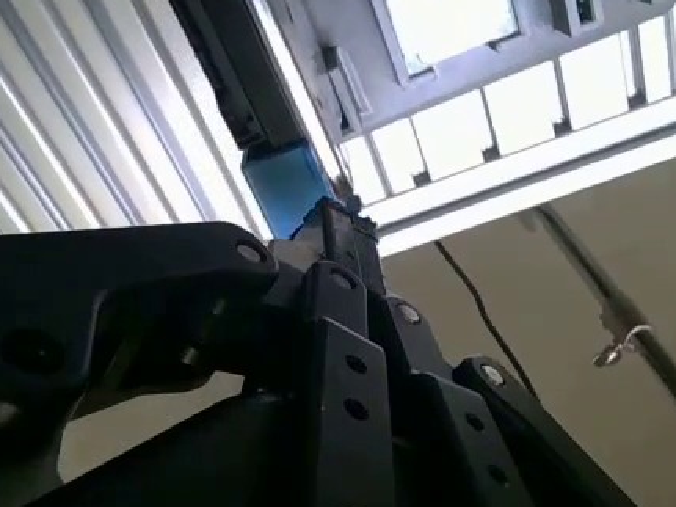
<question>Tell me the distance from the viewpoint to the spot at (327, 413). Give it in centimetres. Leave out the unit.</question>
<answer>8.0</answer>
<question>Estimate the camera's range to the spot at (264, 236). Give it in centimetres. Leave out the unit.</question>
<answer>36.0</answer>
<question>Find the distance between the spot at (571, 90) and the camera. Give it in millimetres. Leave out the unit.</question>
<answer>323</answer>
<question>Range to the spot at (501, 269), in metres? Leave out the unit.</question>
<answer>1.239</answer>
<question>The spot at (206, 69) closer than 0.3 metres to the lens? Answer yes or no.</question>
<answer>yes</answer>
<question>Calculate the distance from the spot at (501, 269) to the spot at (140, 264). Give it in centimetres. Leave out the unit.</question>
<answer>119.9</answer>
